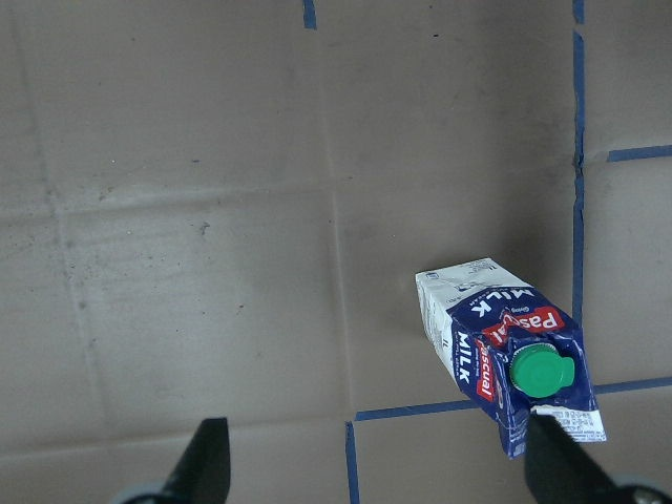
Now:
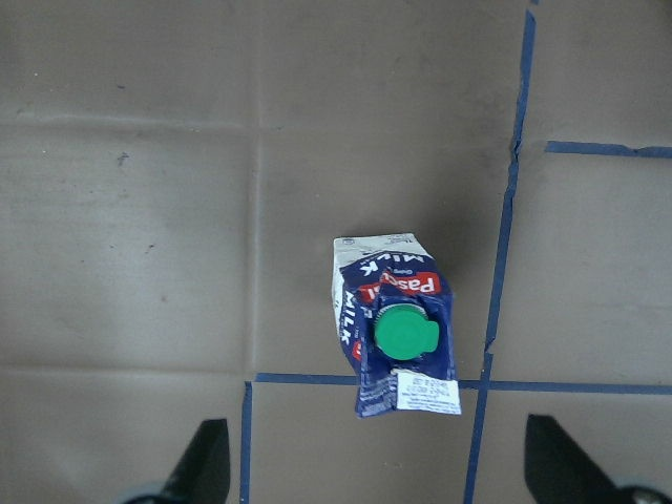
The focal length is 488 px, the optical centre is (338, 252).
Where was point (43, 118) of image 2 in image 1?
[125, 201]
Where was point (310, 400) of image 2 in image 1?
[409, 431]
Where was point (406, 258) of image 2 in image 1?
[516, 294]
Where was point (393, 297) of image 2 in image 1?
[524, 339]
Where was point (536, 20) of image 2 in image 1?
[583, 39]
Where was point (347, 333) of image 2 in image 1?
[465, 372]
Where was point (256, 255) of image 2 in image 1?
[342, 300]
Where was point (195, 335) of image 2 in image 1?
[293, 385]
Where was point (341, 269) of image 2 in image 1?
[449, 311]
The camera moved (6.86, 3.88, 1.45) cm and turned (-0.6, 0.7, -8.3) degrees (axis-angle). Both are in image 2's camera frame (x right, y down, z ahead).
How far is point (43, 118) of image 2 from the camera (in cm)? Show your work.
In image 1: (125, 201)
Lens distortion: small
Without the rotation = (125, 201) rotated by (0.6, -0.7, 8.3) degrees = (128, 165)
Parallax in x = 128 - 43 = 85 px
Pixels from centre = 128 - 338 = -210 px
Depth = (focal length * move right - pixels from centre * move ahead) / parallax = (488 * 6.86 - (-210) * 1.45) / 85 = (3347.68 - (-304.5)) / 85 = 3652.18 / 85 = 43.0 cm
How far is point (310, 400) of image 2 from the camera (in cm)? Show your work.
In image 1: (409, 431)
Lens distortion: small
Without the rotation = (409, 431) rotated by (0.6, -0.7, 8.3) degrees = (377, 433)
Parallax in x = 377 - 310 = 67 px
Pixels from centre = 377 - 338 = 39 px
Depth = (focal length * move right - pixels from centre * move ahead) / parallax = (488 * 6.86 - 39 * 1.45) / 67 = (3347.68 - 56.55) / 67 = 3291.13 / 67 = 49.1 cm
